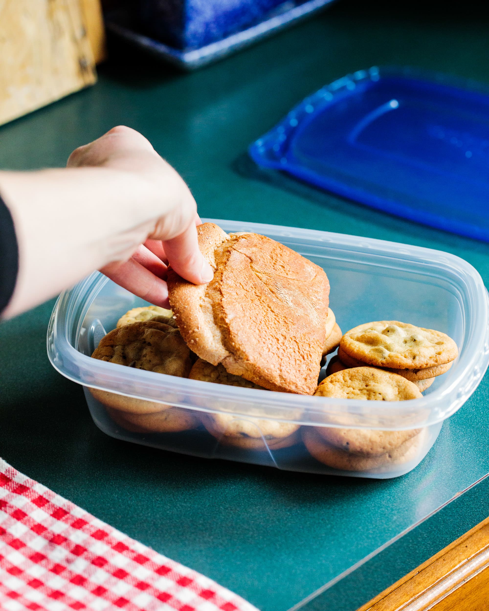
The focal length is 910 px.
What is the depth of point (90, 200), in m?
0.428
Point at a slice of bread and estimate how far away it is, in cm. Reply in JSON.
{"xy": [255, 311], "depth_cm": 54.6}
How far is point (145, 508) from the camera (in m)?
0.531
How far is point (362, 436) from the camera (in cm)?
51.0
